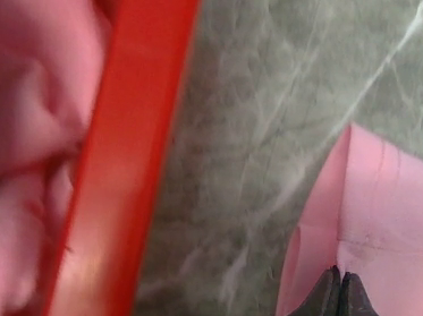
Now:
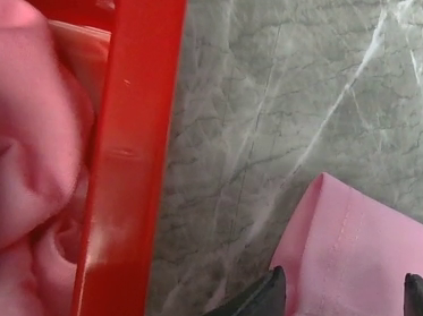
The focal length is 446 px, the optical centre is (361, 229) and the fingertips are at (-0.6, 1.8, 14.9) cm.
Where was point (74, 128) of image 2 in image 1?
[100, 62]
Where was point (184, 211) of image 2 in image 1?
[209, 171]
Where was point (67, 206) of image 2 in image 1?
[83, 137]
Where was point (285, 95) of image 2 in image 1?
[322, 63]
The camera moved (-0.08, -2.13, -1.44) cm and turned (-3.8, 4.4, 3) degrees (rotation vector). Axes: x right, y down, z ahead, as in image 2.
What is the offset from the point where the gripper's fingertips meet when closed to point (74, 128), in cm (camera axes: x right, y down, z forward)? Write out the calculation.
Same point in image 1: (100, 62)
Lens distortion: small
Corrected for the turn = (100, 62) rotated by (3.8, -4.4, -3) degrees = (33, 34)
Shift in y = 34 − 128 = -94 px
Pixels from centre = 34 − 229 = -195 px
Depth = (focal length × move down − pixels from centre × move ahead) ÷ shift = (446 × (-2.13) − (-195) × (-1.44)) ÷ (-94) = (-949.98 − 280.8) ÷ (-94) = -1230.78 ÷ (-94) = 13.1 cm
Right of the camera ≈ -8.6 cm
Down from the camera ≈ -3.0 cm
Offset = (right, down, depth) − fingertips = (-8.6, -3.0, 13.1) − (-0.6, 1.8, 14.9) = (-8.0, -4.8, -1.8) cm
Would the fingertips close on that exact spot? no
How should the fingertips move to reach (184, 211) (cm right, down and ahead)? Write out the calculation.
Same point in image 1: (209, 171)
Lens distortion: small
Corrected for the turn = (209, 171) rotated by (3.8, -4.4, -3) degrees = (164, 148)
Shift in y = 148 − 211 = -63 px
Pixels from centre = 148 − 229 = -81 px
Depth = (focal length × move down − pixels from centre × move ahead) ÷ shift = (446 × (-2.13) − (-81) × (-1.44)) ÷ (-63) = (-949.98 − 116.64) ÷ (-63) = -1066.62 ÷ (-63) = 16.9 cm
Right of the camera = (x − centre x) × depth ÷ focal length = (184 − 361) × 16.9 ÷ 446 = -6.7 cm
Down from the camera = (y − centre y) × depth ÷ focal length = (211 − 229) × 16.9 ÷ 446 = -0.7 cm
Offset = (right, down, depth) − fingertips = (-6.7, -0.7, 16.9) − (-0.6, 1.8, 14.9) = (-6.1, -2.5, 2.0) cm
Would the fingertips close on that exact spot? no
